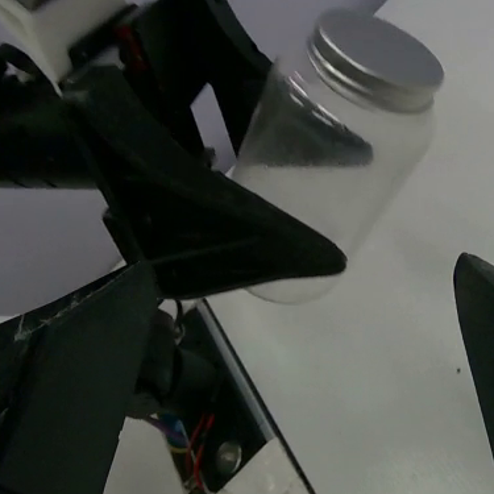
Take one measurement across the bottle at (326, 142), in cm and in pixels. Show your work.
Physical size ≈ 8.6 cm
Opposite edges: (283, 209), (401, 30)
Size in pixels = √((401 - 283)² + (209 - 30)²) = 214 px
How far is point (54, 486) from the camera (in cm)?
9.4
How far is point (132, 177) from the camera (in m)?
0.186
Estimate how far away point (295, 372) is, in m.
0.497
